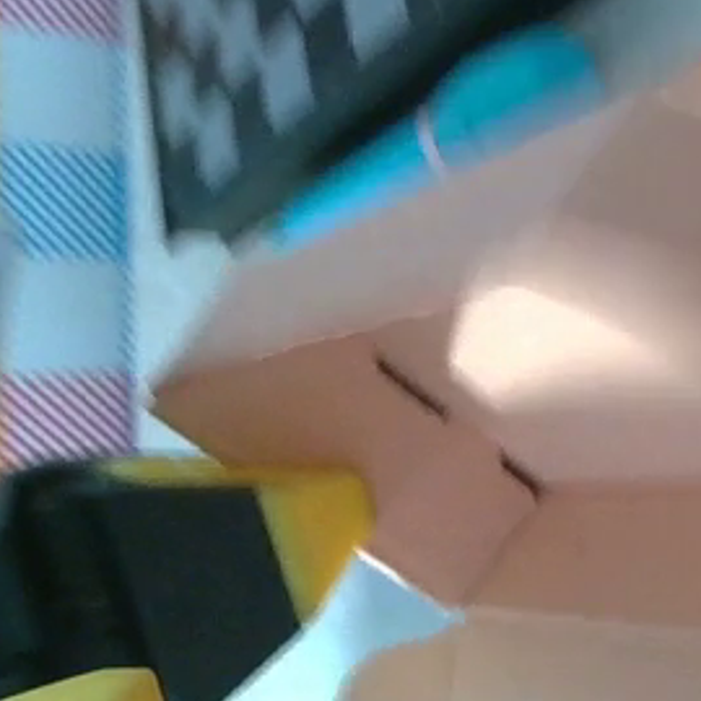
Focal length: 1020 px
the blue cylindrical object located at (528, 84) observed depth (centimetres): 36
